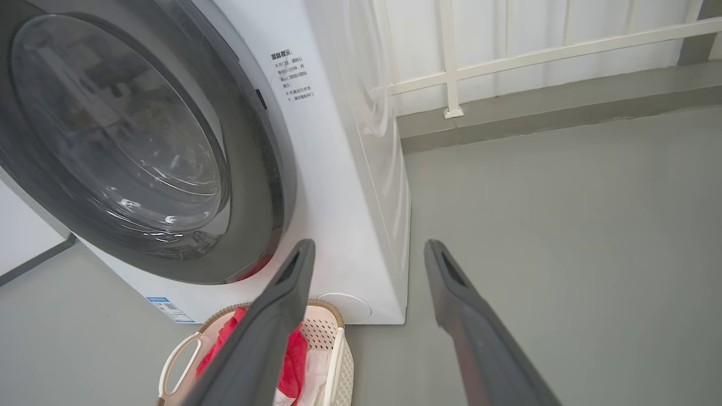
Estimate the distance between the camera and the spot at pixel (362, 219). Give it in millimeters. about 377 millimeters
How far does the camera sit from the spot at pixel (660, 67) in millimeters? about 973 millimeters
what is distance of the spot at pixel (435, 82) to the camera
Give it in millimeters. about 1041 millimeters
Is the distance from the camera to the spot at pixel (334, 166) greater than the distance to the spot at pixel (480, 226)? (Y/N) N
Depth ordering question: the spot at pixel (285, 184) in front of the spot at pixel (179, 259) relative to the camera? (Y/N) Y
